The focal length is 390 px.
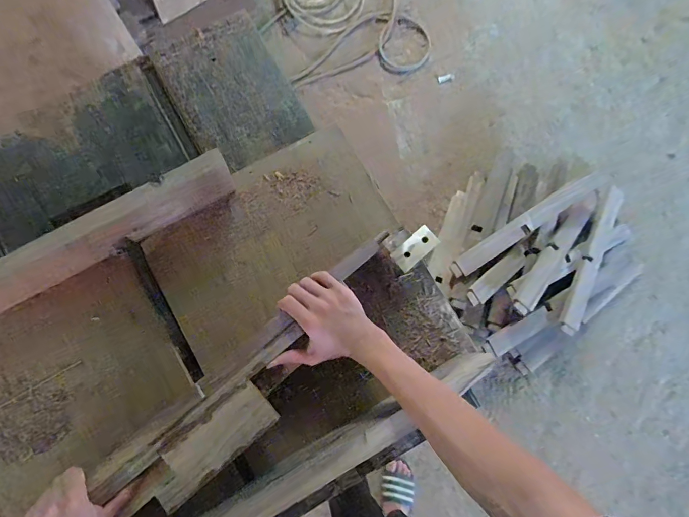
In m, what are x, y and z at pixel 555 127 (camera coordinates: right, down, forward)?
(0.823, -0.511, 1.660)

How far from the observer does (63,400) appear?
20.08 inches

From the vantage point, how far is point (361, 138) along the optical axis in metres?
1.576

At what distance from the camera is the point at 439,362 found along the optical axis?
1.952 feet

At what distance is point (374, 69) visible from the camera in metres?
1.654

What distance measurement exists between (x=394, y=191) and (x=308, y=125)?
3.168 feet

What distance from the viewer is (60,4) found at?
3.576 ft

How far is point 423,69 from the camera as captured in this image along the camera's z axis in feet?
5.507

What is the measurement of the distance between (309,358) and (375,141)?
1.224 meters

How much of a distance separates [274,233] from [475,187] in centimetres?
114.0

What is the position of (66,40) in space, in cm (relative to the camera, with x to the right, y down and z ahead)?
(-85.6, -67.0, 114.0)

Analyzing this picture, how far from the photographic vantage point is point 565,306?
59.49 inches

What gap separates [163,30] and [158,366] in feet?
5.109

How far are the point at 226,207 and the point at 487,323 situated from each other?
1.138m

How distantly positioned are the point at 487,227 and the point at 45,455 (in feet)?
4.639

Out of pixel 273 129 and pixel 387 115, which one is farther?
pixel 387 115

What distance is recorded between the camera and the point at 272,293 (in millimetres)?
582

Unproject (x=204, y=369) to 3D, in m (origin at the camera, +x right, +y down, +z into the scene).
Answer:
(-0.211, 0.166, 0.549)

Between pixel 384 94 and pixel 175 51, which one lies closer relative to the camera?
pixel 175 51

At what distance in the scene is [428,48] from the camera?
1.723 m

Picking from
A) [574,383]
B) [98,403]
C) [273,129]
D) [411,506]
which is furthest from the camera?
[574,383]

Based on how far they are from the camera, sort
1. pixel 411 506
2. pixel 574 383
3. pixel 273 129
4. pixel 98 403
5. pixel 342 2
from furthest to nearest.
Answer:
pixel 342 2 → pixel 574 383 → pixel 411 506 → pixel 273 129 → pixel 98 403
